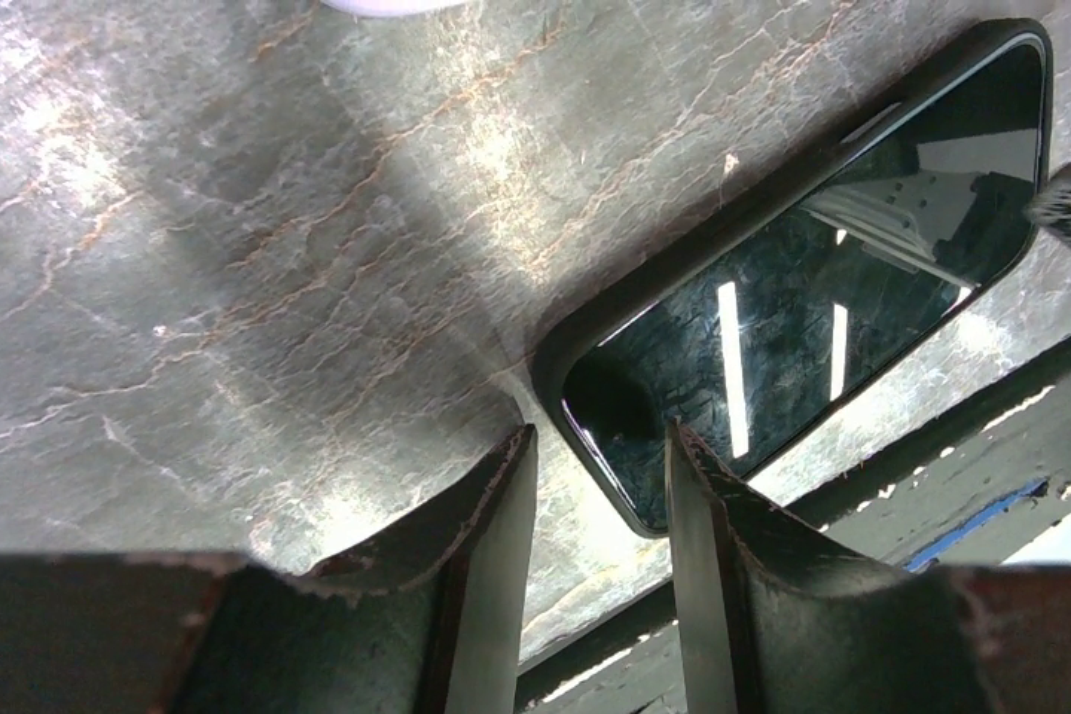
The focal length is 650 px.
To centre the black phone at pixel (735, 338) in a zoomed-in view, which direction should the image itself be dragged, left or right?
left

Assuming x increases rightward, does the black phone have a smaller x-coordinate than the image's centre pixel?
no

